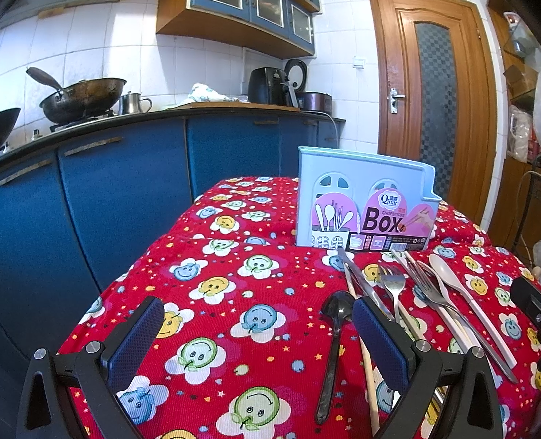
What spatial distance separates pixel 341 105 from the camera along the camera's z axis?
1442mm

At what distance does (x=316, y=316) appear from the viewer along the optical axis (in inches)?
6.45

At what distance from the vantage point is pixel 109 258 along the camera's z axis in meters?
0.499

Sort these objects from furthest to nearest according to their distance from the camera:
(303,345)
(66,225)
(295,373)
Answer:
(66,225) → (303,345) → (295,373)

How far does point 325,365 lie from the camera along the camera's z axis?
121 mm

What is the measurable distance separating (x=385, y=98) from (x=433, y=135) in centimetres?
39.8

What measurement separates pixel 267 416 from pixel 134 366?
78mm

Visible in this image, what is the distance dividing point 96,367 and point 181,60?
135.6 cm

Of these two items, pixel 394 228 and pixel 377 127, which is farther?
pixel 377 127

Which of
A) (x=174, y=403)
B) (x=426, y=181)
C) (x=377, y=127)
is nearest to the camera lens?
(x=174, y=403)

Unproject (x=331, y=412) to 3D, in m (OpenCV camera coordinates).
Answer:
(0.036, 0.109, 0.089)

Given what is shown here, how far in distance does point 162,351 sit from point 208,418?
0.061m

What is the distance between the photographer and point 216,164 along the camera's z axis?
733mm

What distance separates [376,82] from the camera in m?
1.219

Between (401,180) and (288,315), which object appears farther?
(401,180)

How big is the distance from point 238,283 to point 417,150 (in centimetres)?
151.2

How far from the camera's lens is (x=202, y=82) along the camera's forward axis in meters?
1.090

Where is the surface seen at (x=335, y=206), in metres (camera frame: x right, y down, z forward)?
(0.069, -0.015, 0.234)

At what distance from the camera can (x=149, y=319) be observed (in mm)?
84

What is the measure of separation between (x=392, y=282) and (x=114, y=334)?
203 mm

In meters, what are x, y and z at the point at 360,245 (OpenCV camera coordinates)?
(0.106, 0.029, 0.247)

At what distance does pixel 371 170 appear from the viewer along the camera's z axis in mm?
218

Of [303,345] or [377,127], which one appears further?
[377,127]
